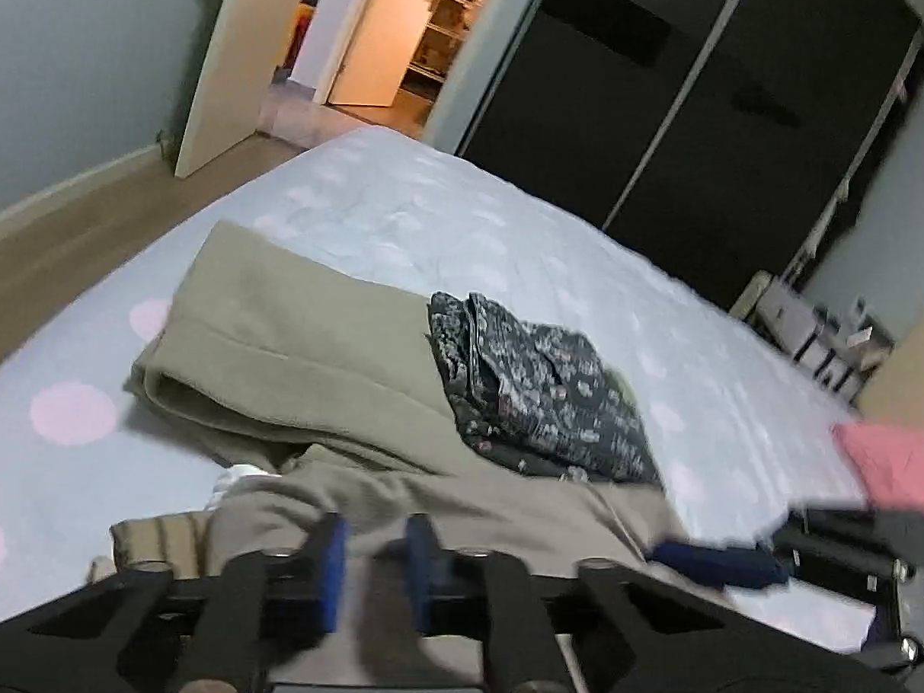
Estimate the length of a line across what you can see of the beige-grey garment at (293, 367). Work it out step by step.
Actual span ≈ 24.8 cm
Opposite edges: (167, 319), (455, 429)
Apparent span = √((455 - 167)² + (429 - 319)²) = 308 px
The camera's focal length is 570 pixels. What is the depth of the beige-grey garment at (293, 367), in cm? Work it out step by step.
Depth = focal length × actual span / apparent span = 570 × 24.8 / 308 = 45.9 cm
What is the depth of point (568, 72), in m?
1.949
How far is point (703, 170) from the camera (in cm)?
199.7
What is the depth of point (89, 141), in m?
1.358
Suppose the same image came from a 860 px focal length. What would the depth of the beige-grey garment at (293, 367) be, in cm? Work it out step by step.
Depth = focal length × actual span / apparent span = 860 × 24.8 / 308 = 69.2 cm
